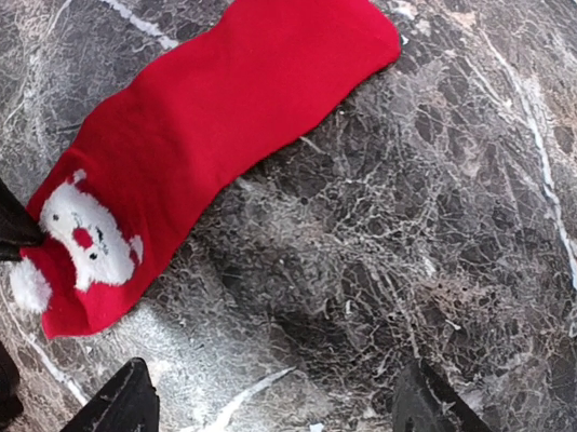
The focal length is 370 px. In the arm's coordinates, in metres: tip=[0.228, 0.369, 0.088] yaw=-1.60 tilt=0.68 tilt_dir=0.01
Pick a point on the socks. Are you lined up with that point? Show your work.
Socks: at (220, 123)
Spot straight below the gripper: (285, 336)
Offset right in the picture ~ -0.028 m
Offset up in the picture ~ 0.092 m
Picture right, in the arm's axes = (cos(yaw), sin(yaw)) = (cos(-1.60), sin(-1.60)) = (-0.029, -1.000)
Picture up, in the arm's axes = (-sin(yaw), cos(yaw)) = (1.000, -0.029)
Move = offset right * picture right + offset up * picture up = -0.028 * (-0.029, -1.000) + 0.092 * (1.000, -0.029) = (0.093, 0.025) m
Goal = tip + move = (0.228, 0.369) + (0.093, 0.025) = (0.321, 0.394) m
Distance to move = sqrt(0.093**2 + 0.025**2) = 0.096 m
Lined up (within 0.02 m)? 0.096 >= 0.02, so no
